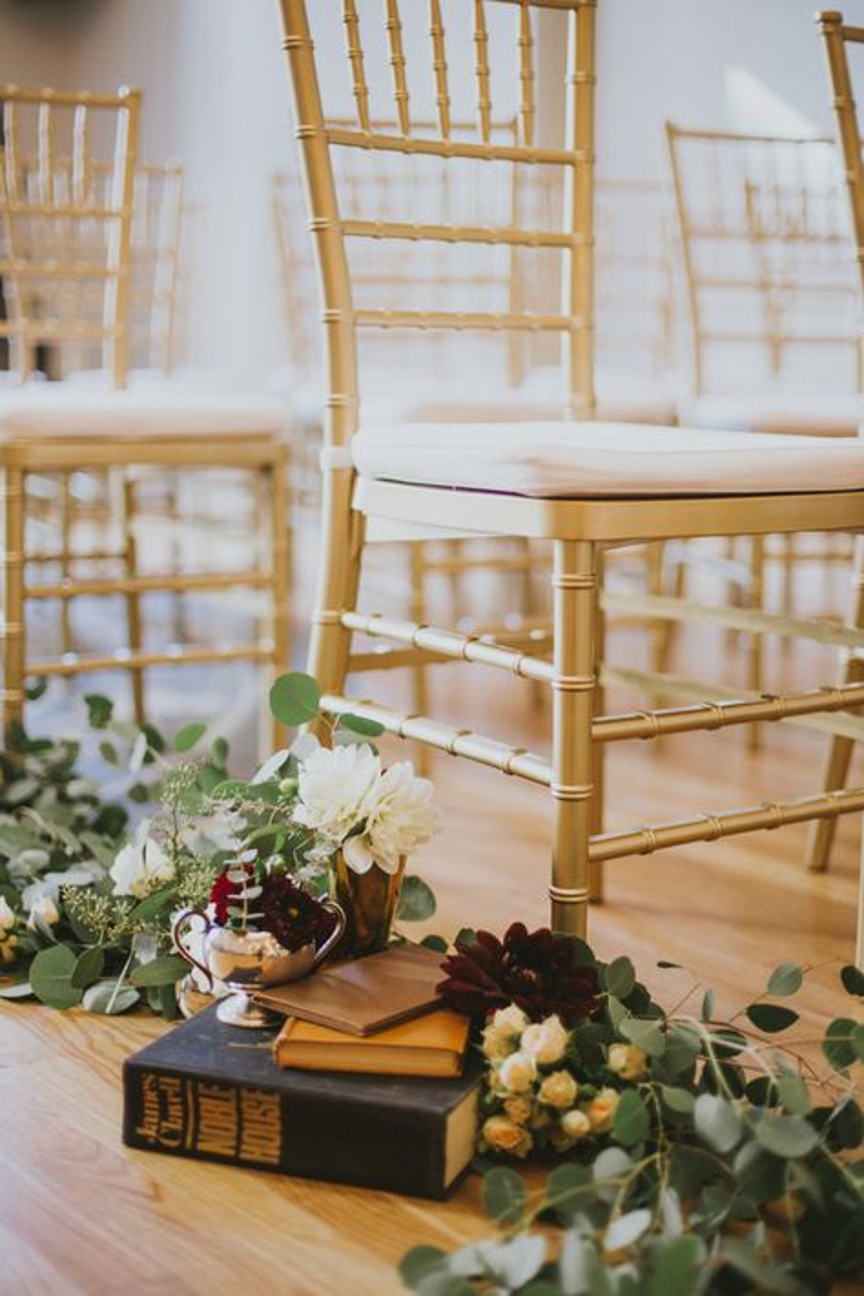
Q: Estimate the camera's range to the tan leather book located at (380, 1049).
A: 163.7 cm
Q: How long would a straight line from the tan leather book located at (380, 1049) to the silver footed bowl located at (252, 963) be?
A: 13.5 cm
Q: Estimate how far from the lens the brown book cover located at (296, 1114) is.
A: 162.6 cm
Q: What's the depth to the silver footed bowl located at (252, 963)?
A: 172.3 cm
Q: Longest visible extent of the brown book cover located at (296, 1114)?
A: 24.0 cm
